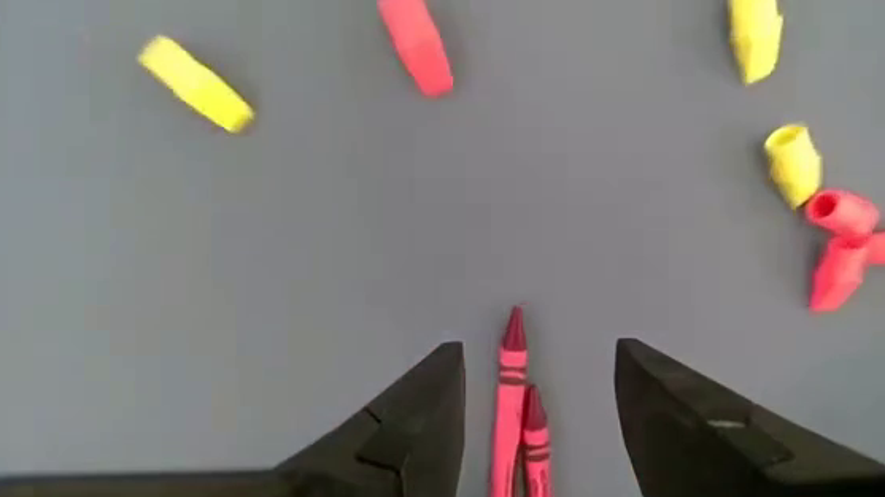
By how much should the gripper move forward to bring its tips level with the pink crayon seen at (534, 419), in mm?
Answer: Approx. 45 millimetres.
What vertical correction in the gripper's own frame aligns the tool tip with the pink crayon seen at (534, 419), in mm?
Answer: Down 43 millimetres.
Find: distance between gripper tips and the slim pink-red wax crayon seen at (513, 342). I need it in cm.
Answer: Approximately 5.0 centimetres.
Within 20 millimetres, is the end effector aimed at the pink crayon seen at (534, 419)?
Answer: No
